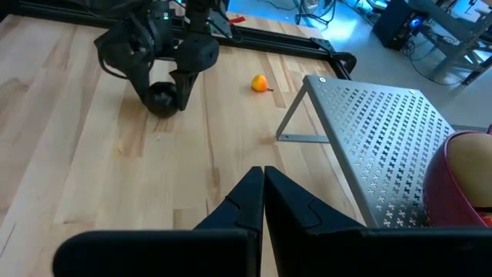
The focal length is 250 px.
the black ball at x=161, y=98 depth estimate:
39 cm
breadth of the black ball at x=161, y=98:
5 cm
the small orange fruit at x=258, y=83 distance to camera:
51 cm
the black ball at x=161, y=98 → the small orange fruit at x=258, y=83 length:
20 cm
